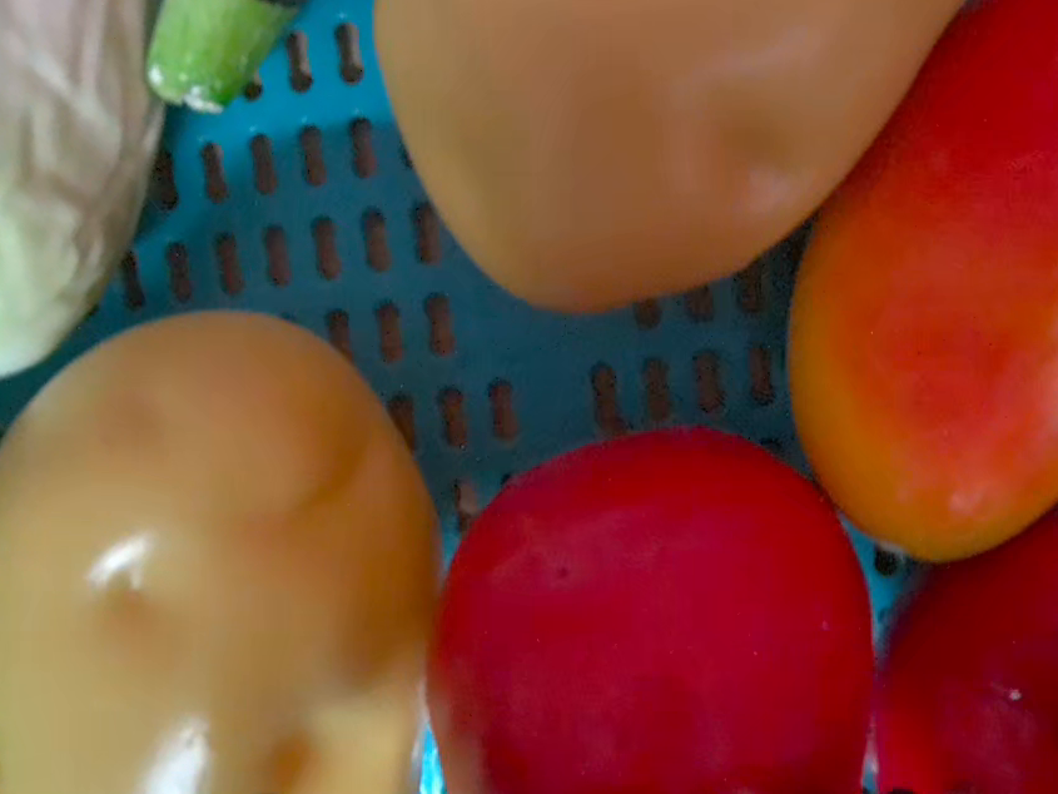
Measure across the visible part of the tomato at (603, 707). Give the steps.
Real span ~ 5.4 cm
Endpoints: (439, 746), (874, 645)
Span in the image = sqrt((874 - 439)**2 + (746 - 645)**2) = 447 px
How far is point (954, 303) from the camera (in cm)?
9.9
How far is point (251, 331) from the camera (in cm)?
11.5
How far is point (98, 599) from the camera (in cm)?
10.2
